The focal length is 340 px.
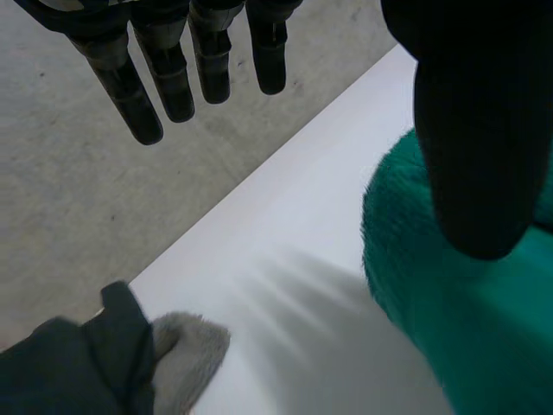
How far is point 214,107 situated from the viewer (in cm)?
60.3

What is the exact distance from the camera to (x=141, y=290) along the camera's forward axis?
514mm

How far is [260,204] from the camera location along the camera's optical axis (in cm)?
49.3

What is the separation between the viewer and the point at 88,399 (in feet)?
0.688

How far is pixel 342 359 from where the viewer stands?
21.3 cm

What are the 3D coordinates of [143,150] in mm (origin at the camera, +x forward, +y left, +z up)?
(559, 222, 99)

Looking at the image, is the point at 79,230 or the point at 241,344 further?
the point at 79,230

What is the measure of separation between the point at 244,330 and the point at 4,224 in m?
0.424

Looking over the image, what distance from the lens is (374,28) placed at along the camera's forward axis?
0.735 meters

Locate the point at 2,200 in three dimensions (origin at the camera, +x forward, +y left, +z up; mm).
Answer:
(482, 395, 15)

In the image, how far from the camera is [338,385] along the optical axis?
0.657 ft

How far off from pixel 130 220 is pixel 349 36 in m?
0.569

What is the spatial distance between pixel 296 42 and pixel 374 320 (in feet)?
1.936

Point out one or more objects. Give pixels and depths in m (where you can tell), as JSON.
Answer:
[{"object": "towel", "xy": [467, 320]}, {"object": "grey cloth", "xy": [186, 350], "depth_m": 0.270}]

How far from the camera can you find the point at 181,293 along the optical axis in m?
0.420

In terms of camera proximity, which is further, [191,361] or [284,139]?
[284,139]

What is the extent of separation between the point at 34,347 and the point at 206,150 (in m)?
0.413

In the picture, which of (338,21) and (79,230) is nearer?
(79,230)
